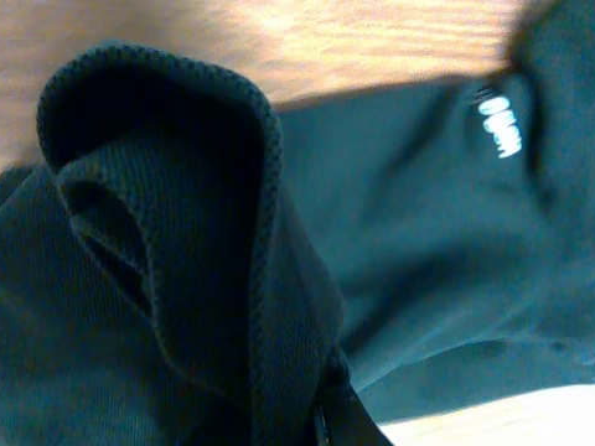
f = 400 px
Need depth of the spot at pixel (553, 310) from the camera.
approx. 20.8 centimetres
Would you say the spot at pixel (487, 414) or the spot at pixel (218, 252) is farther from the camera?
the spot at pixel (487, 414)
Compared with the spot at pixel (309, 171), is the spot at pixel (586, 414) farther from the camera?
yes
